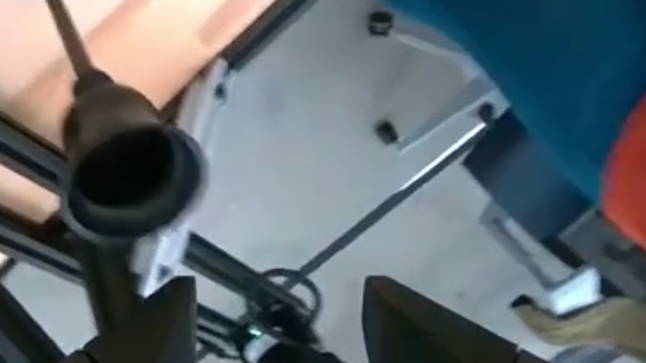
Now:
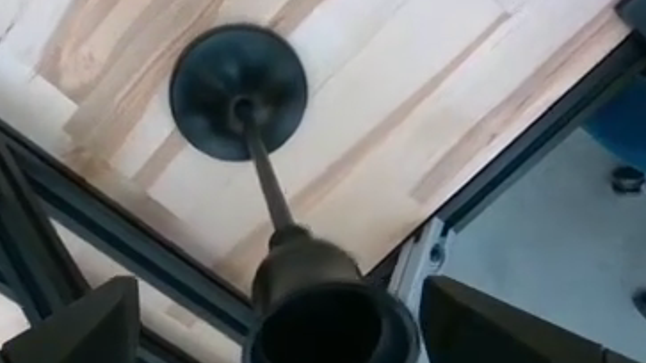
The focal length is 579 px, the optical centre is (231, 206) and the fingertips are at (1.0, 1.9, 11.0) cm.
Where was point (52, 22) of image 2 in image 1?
out of view
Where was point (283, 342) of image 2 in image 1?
[94, 179]
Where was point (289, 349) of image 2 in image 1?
[99, 185]
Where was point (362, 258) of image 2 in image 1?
[154, 98]
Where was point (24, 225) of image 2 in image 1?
out of view
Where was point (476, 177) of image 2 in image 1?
[256, 21]
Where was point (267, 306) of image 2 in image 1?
[79, 149]
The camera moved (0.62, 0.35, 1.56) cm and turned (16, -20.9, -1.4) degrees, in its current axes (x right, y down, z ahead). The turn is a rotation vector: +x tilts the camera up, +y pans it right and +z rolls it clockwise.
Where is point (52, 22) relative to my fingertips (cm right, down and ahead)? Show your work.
Same point in image 1: out of view, so can't triangulate
Depth by eye ≈ 23.0 cm
Right of the camera = (x - centre x) × depth / focal length = (52 - 231) × 23.0 / 579 = -7.1 cm
Down from the camera = (y - centre y) × depth / focal length = (22 - 206) × 23.0 / 579 = -7.3 cm
From the fingertips = (right, down, depth) - fingertips = (-7.1, -7.3, 23.0) - (1.0, 1.9, 11.0) = (-8.1, -9.2, 12.0) cm
Would the fingertips close on that exact spot? no
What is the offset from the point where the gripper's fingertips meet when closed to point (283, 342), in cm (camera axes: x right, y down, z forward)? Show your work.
Same point in image 1: (94, 179)
Lens distortion: small
Corrected for the turn = (94, 179) rotated by (-16, 20.9, 1.4) degrees = (307, 343)
Disparity in x = 307 - 283 = 24 px
Pixels from centre = 307 - 231 = 76 px
Depth = (focal length × move right - pixels from centre × move ahead) / disparity = (579 × 0.62 - 76 × 1.56) / 24 = (358.98 - 118.56) / 24 = 240.42 / 24 = 10.0 cm
Right of the camera = (x - centre x) × depth / focal length = (283 - 231) × 10.0 / 579 = 0.9 cm
Down from the camera = (y - centre y) × depth / focal length = (342 - 206) × 10.0 / 579 = 2.3 cm
From the fingertips = (right, down, depth) - fingertips = (0.9, 2.3, 10.0) - (1.0, 1.9, 11.0) = (-0.1, 0.4, -1.0) cm
Would the fingertips close on that exact spot? yes
